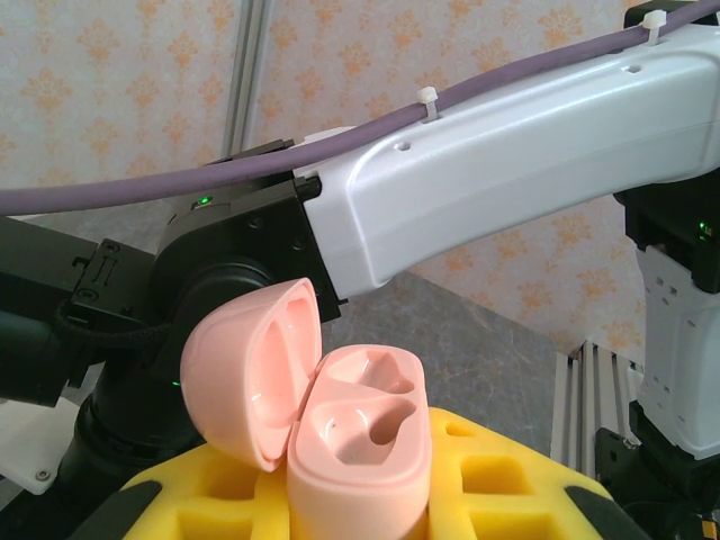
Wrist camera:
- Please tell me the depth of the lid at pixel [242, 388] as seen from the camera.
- 5.9 cm
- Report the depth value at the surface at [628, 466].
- 43.4 cm
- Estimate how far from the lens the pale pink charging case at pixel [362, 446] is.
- 6.8 cm
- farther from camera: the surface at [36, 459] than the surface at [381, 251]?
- Yes
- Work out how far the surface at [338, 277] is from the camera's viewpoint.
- 17.0 cm
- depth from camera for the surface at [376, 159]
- 16.2 cm
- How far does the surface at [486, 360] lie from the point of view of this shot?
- 59.6 cm
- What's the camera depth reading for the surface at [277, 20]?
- 76.2 cm
